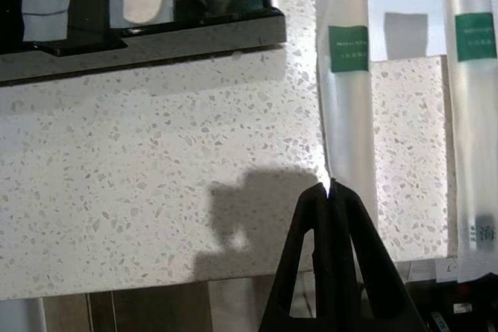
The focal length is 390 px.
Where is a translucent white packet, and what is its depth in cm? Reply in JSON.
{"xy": [471, 37], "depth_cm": 23.4}
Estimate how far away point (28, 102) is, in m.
0.252
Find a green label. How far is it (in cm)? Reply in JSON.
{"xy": [347, 37], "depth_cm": 23.8}
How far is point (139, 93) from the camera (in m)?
0.251
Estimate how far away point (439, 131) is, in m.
0.249
